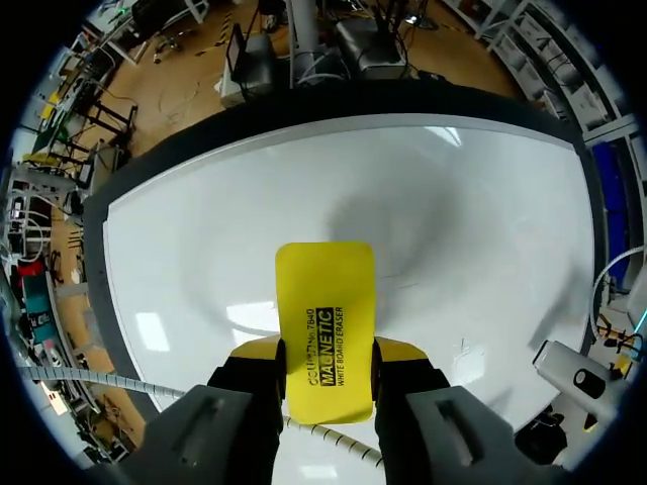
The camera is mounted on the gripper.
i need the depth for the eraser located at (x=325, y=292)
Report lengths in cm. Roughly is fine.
9cm
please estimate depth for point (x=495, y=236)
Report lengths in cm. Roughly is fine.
18cm
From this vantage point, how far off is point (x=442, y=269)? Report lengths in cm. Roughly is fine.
18cm
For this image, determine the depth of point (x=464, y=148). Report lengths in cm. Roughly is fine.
17cm
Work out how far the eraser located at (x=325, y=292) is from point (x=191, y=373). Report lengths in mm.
229mm
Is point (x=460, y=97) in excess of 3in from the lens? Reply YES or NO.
YES
